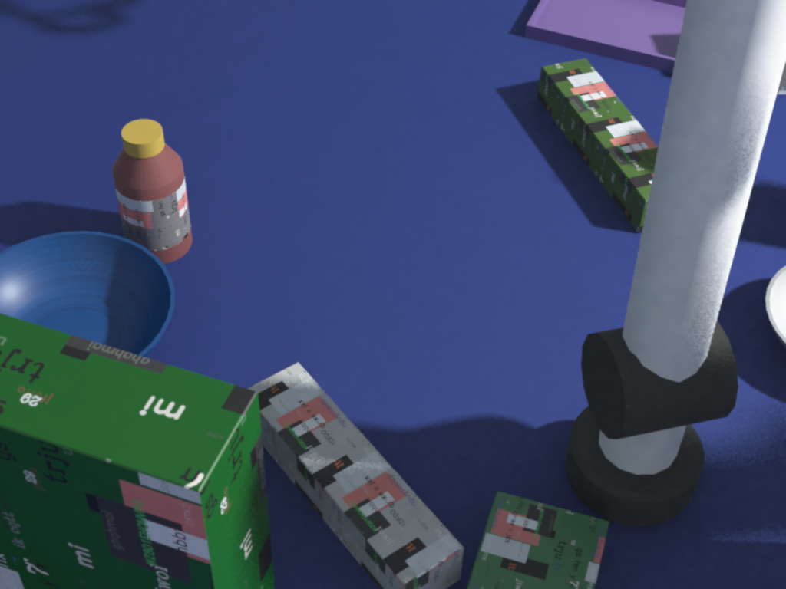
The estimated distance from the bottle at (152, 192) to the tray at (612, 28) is 0.532 m.
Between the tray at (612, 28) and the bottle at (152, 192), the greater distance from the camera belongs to the tray.
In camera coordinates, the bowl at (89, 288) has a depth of 0.906 m.
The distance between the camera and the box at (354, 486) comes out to 0.751 m.
